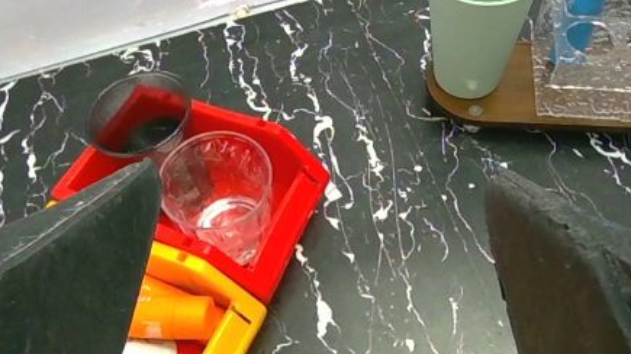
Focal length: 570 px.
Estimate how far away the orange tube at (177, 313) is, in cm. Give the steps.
Real size ≈ 2.6 cm
Edges: (176, 338), (178, 298)
Size in the image = √((178 - 176)² + (338 - 298)²) = 40 px
Depth = focal length · real size / size in the image = 570 · 2.6 / 40 = 37.0 cm
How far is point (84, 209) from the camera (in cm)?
10.9
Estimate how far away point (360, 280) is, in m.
0.45
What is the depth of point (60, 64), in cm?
63.5
